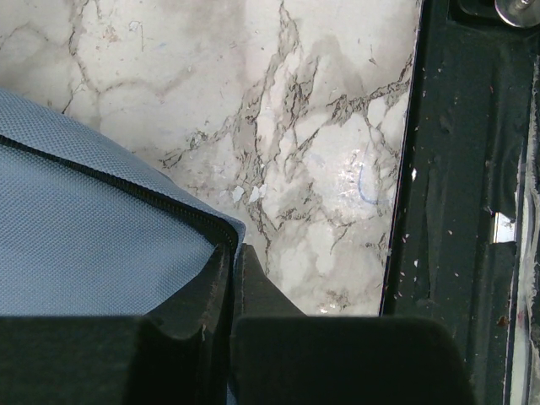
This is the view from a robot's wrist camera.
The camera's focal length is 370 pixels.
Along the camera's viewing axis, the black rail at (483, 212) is 201 millimeters out.
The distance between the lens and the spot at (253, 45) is 212 millimeters.
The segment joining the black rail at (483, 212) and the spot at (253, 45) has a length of 158 millimeters.
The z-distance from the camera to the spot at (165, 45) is 210 millimeters.
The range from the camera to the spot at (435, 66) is 215 millimeters.
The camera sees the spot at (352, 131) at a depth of 205 millimeters.
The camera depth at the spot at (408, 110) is 209 millimeters.
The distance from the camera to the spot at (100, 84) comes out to 204 millimeters.
